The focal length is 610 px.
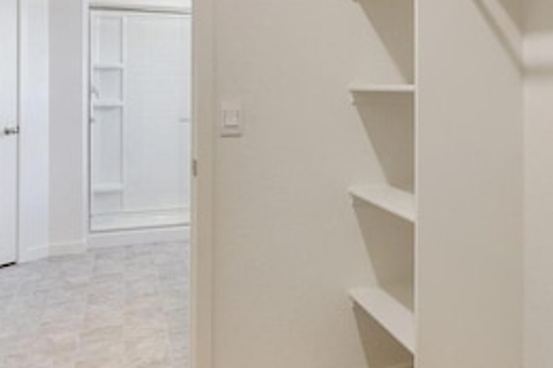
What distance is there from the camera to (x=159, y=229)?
545 centimetres

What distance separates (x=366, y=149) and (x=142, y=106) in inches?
144

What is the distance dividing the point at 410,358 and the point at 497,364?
666 mm

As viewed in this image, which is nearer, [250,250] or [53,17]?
[250,250]

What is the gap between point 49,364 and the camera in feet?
10.0

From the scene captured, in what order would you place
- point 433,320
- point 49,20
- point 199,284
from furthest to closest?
point 49,20 > point 199,284 > point 433,320

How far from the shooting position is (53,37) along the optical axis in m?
4.76

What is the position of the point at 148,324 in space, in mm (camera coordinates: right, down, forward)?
(-620, 695, 3481)

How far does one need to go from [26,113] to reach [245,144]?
2.89 m

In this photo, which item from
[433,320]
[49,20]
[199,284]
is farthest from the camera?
[49,20]

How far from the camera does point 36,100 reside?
15.6ft

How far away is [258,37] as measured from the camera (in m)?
2.27

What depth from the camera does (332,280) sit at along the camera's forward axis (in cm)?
247

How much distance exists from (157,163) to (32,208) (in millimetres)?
1221

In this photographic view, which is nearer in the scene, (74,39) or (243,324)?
(243,324)

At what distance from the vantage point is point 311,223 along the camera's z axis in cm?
242

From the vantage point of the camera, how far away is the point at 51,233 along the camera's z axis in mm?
4934

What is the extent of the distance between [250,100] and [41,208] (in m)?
3.02

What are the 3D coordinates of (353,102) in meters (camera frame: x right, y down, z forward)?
(0.31, -0.32, 2.38)

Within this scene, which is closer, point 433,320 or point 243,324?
point 433,320

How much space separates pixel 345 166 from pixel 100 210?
365cm

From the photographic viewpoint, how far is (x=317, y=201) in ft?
7.90

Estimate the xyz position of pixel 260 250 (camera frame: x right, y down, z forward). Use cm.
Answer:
(-4, 24, 239)
